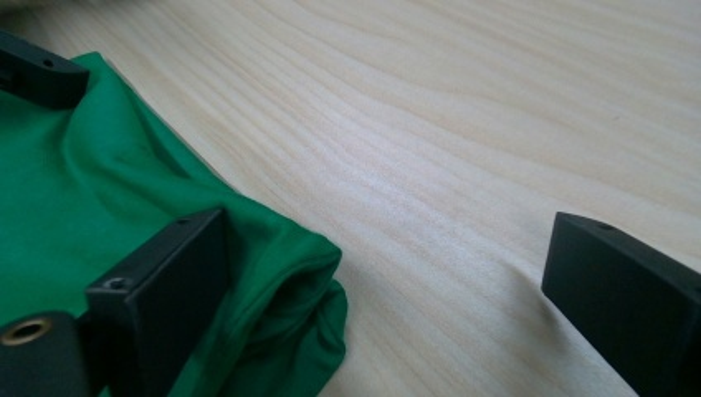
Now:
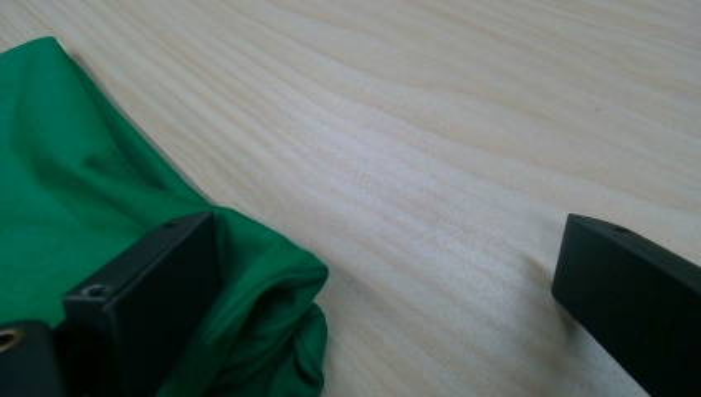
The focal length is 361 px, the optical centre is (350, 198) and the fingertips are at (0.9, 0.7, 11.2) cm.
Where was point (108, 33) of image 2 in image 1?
[161, 36]
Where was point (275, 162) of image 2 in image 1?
[308, 155]
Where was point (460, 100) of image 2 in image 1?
[483, 104]
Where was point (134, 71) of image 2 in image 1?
[182, 70]
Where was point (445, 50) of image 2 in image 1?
[471, 58]
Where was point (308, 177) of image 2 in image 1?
[338, 169]
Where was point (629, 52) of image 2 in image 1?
[650, 64]
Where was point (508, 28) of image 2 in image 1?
[532, 40]
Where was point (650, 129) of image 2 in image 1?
[668, 138]
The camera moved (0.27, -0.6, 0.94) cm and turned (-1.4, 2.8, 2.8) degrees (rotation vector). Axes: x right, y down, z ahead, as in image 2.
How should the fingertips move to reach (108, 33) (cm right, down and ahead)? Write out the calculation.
In image 1: (161, 36)
Lens distortion: small
Without the rotation = (161, 36) rotated by (1.4, -2.8, -2.8) degrees = (127, 31)
Parallax in x = 127 - 108 = 19 px
Pixels from centre = 127 - 350 = -223 px
Depth = (focal length * move right - pixels from centre * move ahead) / parallax = (361 * 0.27 - (-223) * 0.94) / 19 = (97.47 - (-209.62)) / 19 = 307.09 / 19 = 16.2 cm
Right of the camera: about -11.0 cm
Down from the camera: about -7.5 cm
Offset = (right, down, depth) - fingertips = (-11.0, -7.5, 16.2) - (0.9, 0.7, 11.2) = (-11.9, -8.2, 5.0) cm
Would the fingertips close on that exact spot? no
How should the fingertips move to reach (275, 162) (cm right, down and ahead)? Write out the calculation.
In image 1: (308, 155)
Lens distortion: small
Without the rotation = (308, 155) rotated by (1.4, -2.8, -2.8) degrees = (288, 148)
Parallax in y = 148 - 162 = -14 px
Pixels from centre = 148 - 198 = -50 px
Depth = (focal length * move down - pixels from centre * move ahead) / parallax = (361 * (-0.6) - (-50) * 0.94) / (-14) = (-216.6 - (-47)) / (-14) = -169.6 / (-14) = 12.1 cm
Right of the camera = (x - centre x) * depth / focal length = (275 - 350) * 12.1 / 361 = -2.5 cm
Down from the camera = (y - centre y) * depth / focal length = (162 - 198) * 12.1 / 361 = -1.2 cm
Offset = (right, down, depth) - fingertips = (-2.5, -1.2, 12.1) - (0.9, 0.7, 11.2) = (-3.4, -1.9, 0.9) cm
Would the fingertips close on that exact spot? maybe
